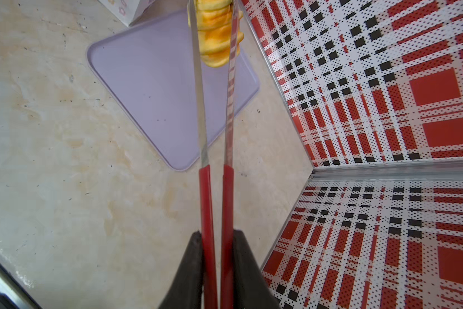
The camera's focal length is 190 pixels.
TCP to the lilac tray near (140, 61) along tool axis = 335 mm.
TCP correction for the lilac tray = 147 mm left, 52 mm up.
